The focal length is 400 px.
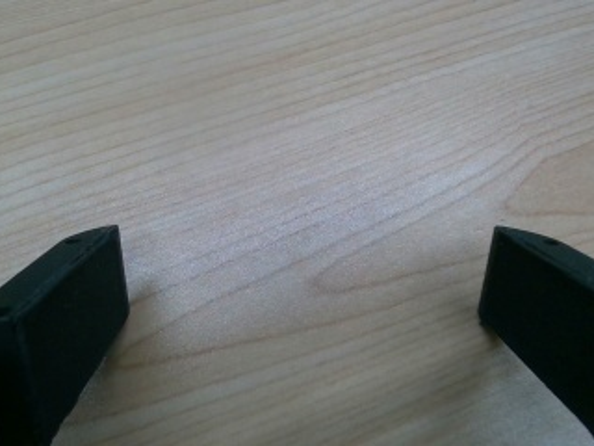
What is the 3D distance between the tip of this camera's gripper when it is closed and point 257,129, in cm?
4.0

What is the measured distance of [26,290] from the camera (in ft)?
0.198

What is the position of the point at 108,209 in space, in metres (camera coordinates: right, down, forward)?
(-0.052, -0.004, 0.108)

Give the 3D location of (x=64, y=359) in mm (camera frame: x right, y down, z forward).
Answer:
(-39, 23, 65)

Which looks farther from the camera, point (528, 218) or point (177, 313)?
point (528, 218)

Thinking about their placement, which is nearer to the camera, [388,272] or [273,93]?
[388,272]

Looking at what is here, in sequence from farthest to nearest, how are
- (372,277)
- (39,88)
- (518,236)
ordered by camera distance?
(39,88) → (372,277) → (518,236)

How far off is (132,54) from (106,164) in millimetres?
46

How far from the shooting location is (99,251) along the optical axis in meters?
0.076

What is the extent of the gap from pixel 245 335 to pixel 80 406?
40mm

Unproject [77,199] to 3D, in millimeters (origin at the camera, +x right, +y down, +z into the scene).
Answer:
(-62, -7, 108)

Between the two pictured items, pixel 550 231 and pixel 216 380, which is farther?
pixel 550 231

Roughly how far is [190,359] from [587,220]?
0.114 m

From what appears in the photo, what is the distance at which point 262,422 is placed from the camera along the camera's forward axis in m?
0.088

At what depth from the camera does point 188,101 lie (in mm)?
128

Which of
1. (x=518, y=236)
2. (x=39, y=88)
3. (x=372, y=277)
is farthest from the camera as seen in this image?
(x=39, y=88)

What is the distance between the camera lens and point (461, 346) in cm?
10.0

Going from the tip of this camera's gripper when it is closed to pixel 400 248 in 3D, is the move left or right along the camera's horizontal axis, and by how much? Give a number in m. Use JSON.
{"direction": "right", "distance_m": 0.027}

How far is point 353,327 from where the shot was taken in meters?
0.099

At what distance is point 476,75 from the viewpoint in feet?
0.467

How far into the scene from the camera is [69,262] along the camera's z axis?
6.8 centimetres

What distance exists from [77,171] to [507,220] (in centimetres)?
12.3

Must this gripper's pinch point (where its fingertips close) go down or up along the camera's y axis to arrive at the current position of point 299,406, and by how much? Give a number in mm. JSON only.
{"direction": "down", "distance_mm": 33}

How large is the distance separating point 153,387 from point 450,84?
0.129m

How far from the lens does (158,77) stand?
0.432 ft

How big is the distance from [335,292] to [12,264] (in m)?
0.084

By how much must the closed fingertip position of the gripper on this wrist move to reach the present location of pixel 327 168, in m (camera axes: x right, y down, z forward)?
(0.009, -0.024, 0.006)
